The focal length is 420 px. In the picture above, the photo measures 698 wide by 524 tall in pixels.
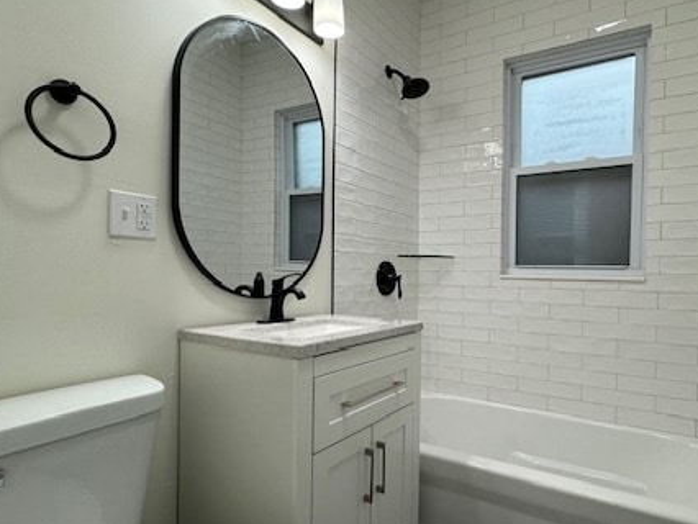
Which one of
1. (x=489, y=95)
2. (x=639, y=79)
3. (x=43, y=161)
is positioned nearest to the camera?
(x=43, y=161)

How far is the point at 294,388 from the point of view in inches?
41.2

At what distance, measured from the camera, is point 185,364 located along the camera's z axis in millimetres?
1324

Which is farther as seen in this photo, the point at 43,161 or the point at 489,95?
the point at 489,95

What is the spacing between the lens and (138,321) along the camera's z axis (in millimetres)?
1261

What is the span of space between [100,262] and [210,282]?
323 mm

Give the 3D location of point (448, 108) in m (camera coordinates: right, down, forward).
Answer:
(0.59, -0.88, 2.44)

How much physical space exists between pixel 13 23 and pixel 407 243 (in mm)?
1777

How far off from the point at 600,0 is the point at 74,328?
97.4 inches

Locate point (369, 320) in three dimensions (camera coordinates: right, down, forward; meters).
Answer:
(0.10, 0.25, 1.75)

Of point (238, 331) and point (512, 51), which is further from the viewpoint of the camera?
point (512, 51)

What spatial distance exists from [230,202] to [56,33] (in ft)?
1.91

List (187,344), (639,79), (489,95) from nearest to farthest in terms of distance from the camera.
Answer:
(187,344) → (639,79) → (489,95)

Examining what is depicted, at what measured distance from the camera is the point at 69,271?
1139mm

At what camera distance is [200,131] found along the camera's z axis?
1437 mm

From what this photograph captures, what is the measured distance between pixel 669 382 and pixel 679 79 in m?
1.35

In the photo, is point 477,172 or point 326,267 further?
point 477,172

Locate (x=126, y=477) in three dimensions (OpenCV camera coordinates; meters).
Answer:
(-0.49, 0.49, 1.01)

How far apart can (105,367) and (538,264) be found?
194 centimetres

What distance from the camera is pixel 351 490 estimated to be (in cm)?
121

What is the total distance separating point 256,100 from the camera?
1.62 m

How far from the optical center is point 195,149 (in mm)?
1419

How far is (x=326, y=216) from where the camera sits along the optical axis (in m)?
1.90
